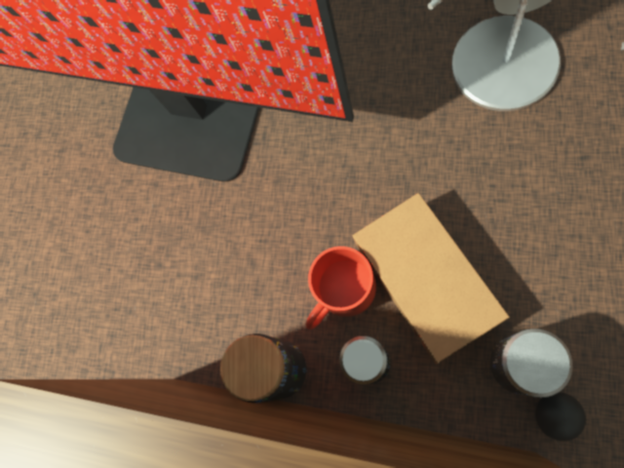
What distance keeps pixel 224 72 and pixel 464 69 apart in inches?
14.30

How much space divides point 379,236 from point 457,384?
0.22 metres

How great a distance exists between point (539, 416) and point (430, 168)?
14.08 inches

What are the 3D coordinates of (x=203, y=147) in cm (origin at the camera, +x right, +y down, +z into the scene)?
(-16.8, -13.3, 87.1)

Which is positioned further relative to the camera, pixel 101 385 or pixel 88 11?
pixel 88 11

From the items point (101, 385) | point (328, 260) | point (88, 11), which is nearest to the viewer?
point (101, 385)

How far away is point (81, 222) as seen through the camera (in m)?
0.89

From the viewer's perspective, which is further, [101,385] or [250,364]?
[250,364]

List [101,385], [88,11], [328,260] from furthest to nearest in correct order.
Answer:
1. [328,260]
2. [88,11]
3. [101,385]

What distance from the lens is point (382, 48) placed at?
873 mm

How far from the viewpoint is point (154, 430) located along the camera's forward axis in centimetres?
42.1

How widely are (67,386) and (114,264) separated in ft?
1.25

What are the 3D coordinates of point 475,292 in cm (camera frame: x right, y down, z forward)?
(20.2, 7.3, 69.7)

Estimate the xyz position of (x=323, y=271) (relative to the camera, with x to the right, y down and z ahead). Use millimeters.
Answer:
(16, 53, 790)

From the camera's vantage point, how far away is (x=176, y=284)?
2.737 feet

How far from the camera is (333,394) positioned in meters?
0.76

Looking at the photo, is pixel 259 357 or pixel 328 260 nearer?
pixel 259 357

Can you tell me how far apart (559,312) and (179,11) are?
1.922 ft

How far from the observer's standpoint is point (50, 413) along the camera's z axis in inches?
17.21

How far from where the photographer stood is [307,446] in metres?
0.41

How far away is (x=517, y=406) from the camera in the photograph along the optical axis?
71.7cm

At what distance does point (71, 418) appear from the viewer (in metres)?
0.43

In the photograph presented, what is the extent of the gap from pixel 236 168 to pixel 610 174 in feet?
1.74
